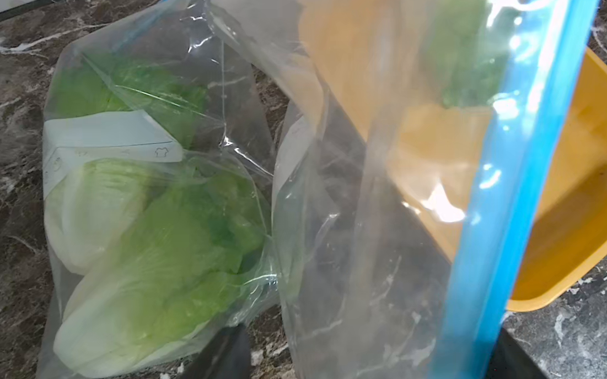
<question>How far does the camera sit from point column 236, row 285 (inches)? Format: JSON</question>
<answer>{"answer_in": 11.2}</answer>
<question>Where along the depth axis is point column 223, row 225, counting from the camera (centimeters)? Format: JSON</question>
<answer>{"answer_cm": 28.4}</answer>
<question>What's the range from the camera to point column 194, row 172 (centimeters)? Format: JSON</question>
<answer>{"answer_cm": 30.7}</answer>
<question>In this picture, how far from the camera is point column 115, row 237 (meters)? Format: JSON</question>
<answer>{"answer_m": 0.339}</answer>
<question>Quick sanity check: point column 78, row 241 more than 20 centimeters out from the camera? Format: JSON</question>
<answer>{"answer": true}</answer>
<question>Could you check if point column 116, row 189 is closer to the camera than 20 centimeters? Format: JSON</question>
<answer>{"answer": false}</answer>
